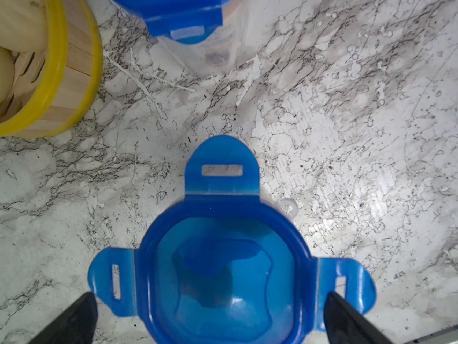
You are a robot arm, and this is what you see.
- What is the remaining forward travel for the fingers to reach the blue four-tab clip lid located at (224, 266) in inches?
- 0.3 inches.
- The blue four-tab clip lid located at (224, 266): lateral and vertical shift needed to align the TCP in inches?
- Right 0.3 inches, up 0.4 inches.
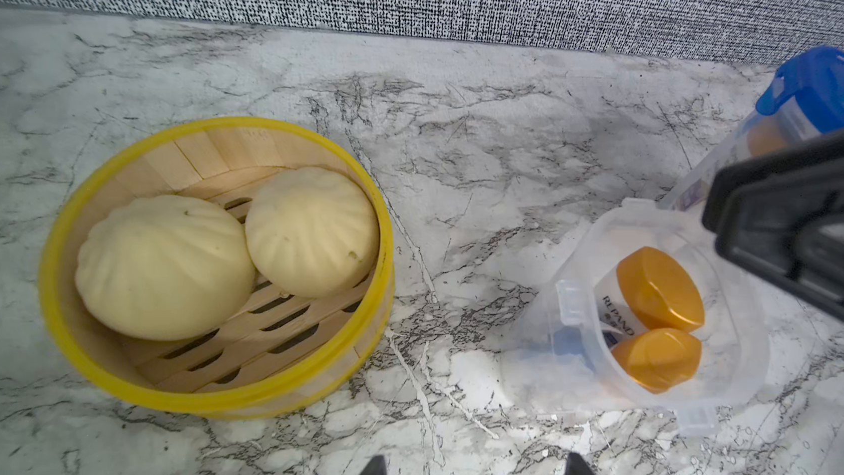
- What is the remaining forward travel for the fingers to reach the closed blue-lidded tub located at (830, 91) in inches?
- 6.0 inches.
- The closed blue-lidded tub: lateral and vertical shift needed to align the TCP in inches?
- Right 8.0 inches, up 3.6 inches.
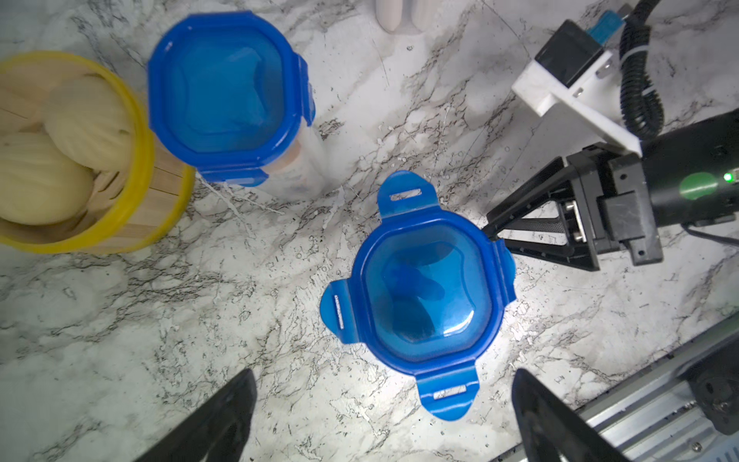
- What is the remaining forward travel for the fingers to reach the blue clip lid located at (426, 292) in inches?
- 1.7 inches.
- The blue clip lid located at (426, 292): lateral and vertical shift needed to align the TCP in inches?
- Right 1.0 inches, up 0.1 inches.
